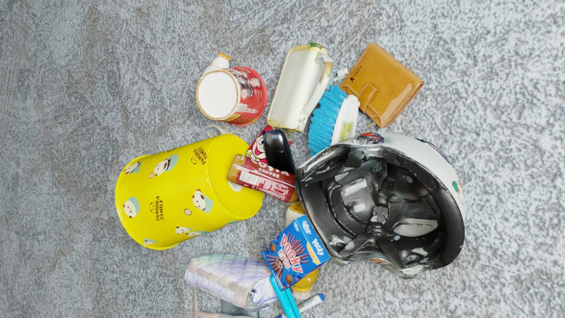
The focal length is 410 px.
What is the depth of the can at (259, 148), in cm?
85.8
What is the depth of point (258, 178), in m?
0.77
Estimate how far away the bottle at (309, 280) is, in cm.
78.4
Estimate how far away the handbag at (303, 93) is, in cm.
74.9
